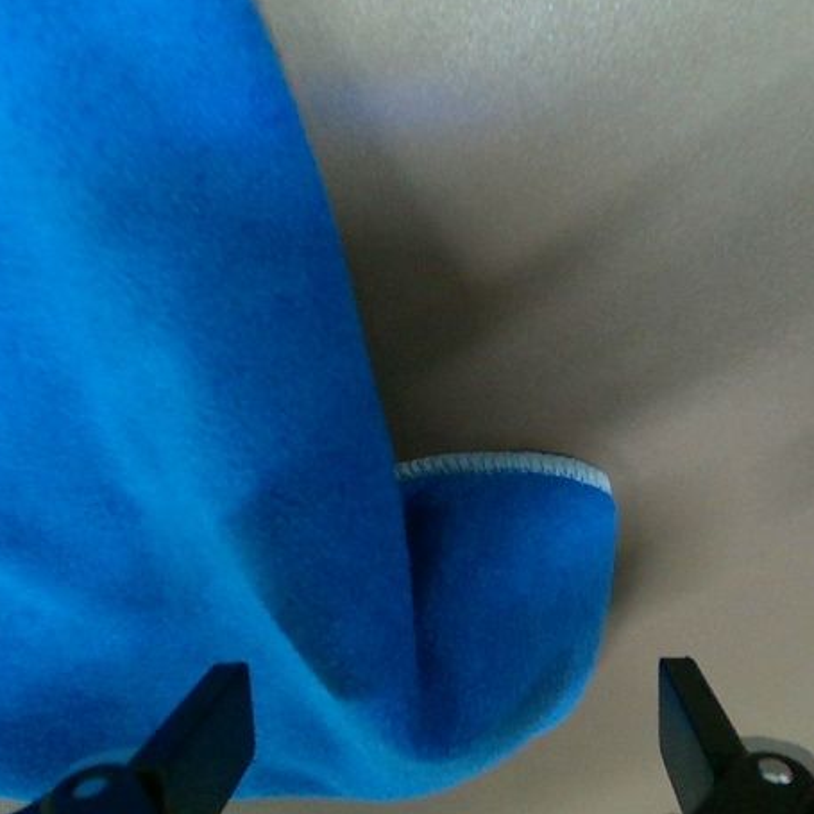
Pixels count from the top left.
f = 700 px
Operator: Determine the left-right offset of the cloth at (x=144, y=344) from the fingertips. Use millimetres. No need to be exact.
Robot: 62 mm to the left or so.
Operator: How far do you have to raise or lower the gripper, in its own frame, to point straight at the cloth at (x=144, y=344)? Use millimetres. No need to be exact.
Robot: Moving 77 mm up aligns it.
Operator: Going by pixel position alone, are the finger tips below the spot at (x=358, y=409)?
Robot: Yes.
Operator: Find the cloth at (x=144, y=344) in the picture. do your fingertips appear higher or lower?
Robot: The fingertips are lower in the picture.
